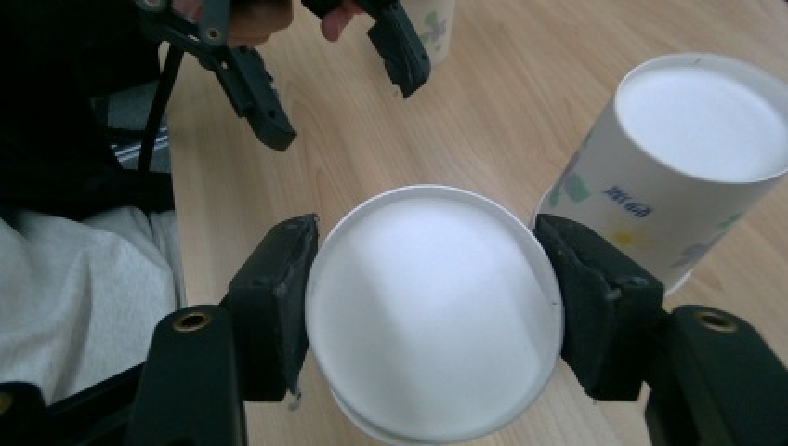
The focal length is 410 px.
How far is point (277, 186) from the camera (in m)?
0.34
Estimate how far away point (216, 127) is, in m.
0.38
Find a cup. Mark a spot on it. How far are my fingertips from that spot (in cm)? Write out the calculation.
Where the fingertips would meet: pixel (425, 246), depth ≈ 11.2 cm
Cup: pixel (679, 158), depth ≈ 12.2 cm
Forward = object depth - fingertip depth = 12.2 - 11.2 = 1.0 cm
Right of the fingertips ≈ 7.8 cm
Down from the fingertips ≈ -2.6 cm
Distance = √(forward² + right² + down²) = √(1.0² + 7.8² + (-2.6)²) = 8.3 cm
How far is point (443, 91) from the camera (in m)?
0.38
